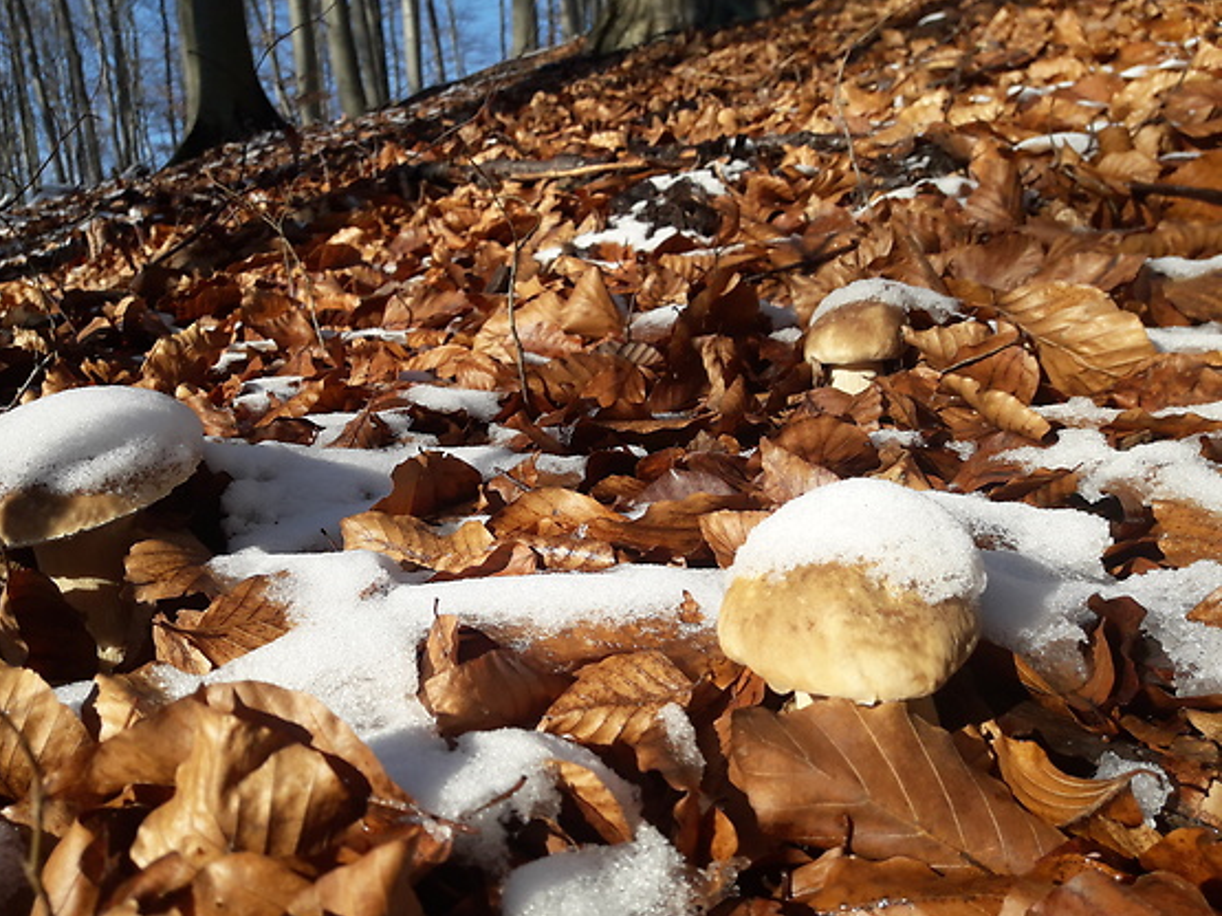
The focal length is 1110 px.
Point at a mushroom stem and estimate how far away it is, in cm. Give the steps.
Position in the image: (97, 584)
Opposite edges: (78, 533), (124, 659)
Apparent span = sqrt((124 - 78)^2 + (659 - 533)^2) = 134 px
Real span ≈ 4.3 cm
Distance = focal length * real span / apparent span = 1110 * 4.3 / 134 = 35.6 cm
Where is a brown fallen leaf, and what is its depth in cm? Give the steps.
Position in the image: (879, 789)
Opposite edges: (729, 740), (1060, 842)
Apparent span = sqrt((1060 - 729)^2 + (842 - 740)^2) = 346 px
Real span ≈ 7.4 cm
Distance = focal length * real span / apparent span = 1110 * 7.4 / 346 = 23.7 cm
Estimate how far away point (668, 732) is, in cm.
26.2
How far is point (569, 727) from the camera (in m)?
0.27
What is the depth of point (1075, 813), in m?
0.24
